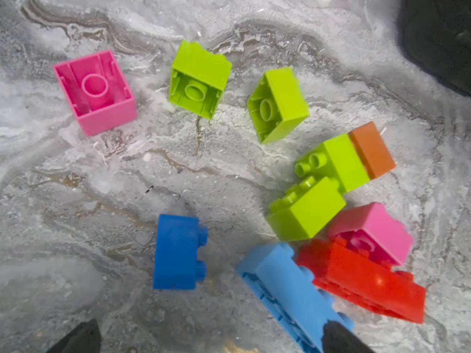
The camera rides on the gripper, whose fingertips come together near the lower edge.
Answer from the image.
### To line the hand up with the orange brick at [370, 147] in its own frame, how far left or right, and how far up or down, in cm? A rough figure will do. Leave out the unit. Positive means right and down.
10, -5

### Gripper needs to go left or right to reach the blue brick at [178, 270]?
left

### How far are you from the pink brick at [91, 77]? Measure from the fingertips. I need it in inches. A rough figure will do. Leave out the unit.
5

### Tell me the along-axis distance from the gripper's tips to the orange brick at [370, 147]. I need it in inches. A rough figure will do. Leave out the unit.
3

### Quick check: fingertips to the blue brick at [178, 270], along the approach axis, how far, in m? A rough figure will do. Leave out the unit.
0.02

